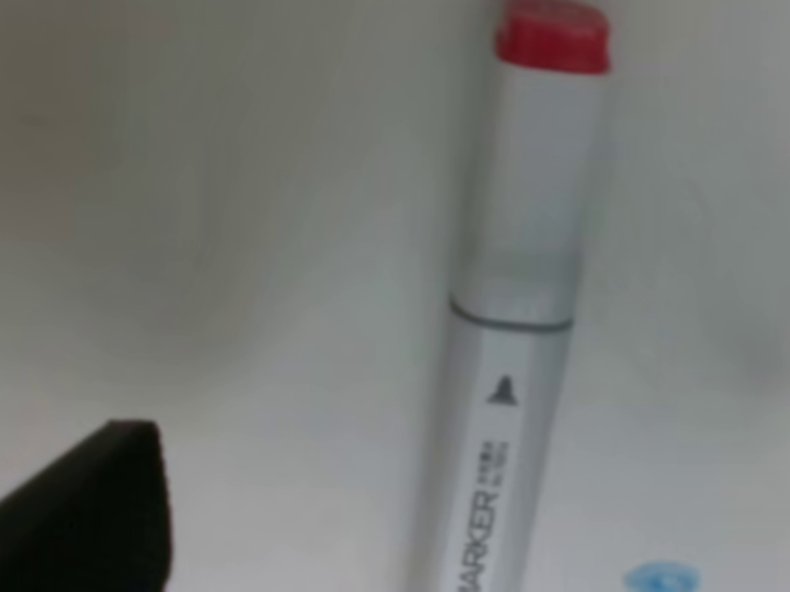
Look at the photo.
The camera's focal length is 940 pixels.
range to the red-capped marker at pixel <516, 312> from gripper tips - 2 cm
